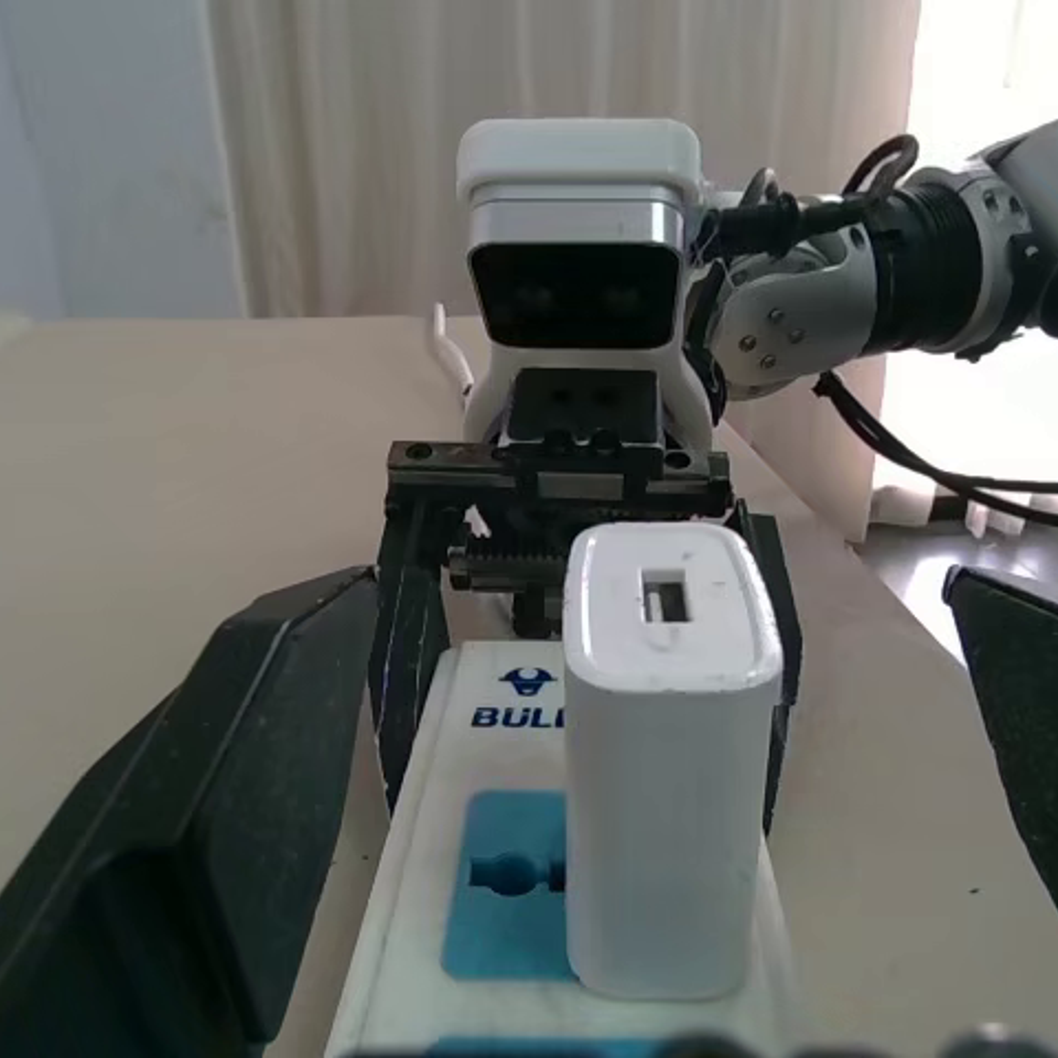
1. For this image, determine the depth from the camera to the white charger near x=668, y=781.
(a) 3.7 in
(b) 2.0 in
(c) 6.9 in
(a)
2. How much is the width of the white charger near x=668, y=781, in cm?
2.2 cm
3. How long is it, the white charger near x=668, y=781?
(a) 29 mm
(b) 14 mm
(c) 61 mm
(c)
